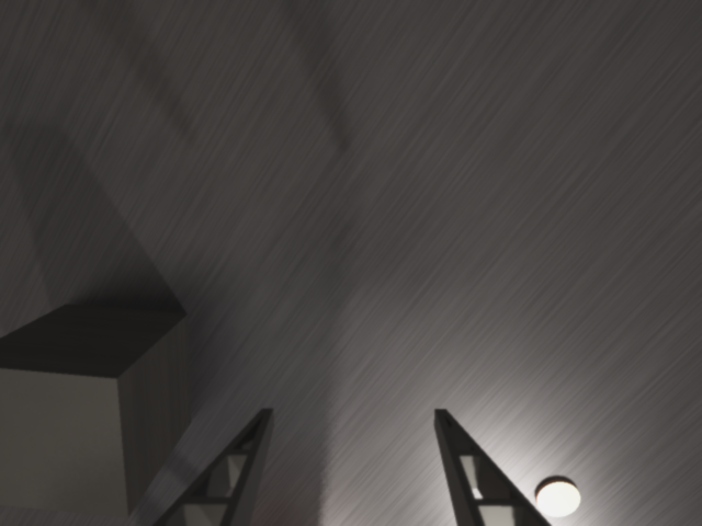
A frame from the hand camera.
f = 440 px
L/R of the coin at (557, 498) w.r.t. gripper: right
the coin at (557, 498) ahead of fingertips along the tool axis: 0.051 meters
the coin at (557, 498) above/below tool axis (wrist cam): down by 0.079 meters
